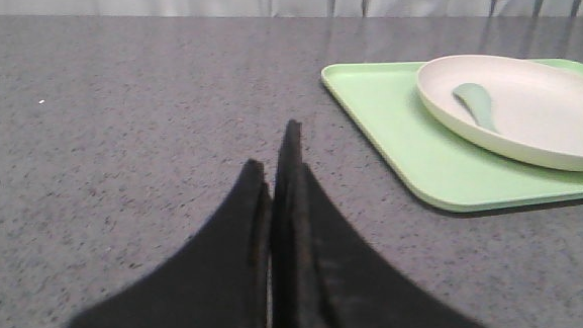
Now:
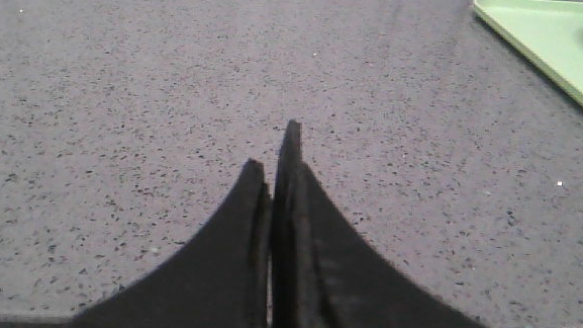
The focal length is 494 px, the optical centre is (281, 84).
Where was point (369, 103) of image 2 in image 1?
hidden
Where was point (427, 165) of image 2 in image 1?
hidden
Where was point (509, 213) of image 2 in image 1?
hidden
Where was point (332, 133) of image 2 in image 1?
hidden
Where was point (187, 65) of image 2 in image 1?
[37, 196]
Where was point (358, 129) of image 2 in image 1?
hidden
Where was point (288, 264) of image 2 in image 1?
on the gripper
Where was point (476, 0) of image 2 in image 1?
[324, 71]
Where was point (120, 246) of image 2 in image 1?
out of view
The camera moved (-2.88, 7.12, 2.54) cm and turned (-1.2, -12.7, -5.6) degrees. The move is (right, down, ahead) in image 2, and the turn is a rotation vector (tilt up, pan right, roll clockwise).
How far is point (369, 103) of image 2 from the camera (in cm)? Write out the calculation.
Same point in image 1: hidden, so can't triangulate
Depth by eye: about 32.6 cm
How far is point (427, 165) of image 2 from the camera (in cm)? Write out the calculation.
Same point in image 1: hidden, so can't triangulate
Depth by eye: about 26.8 cm
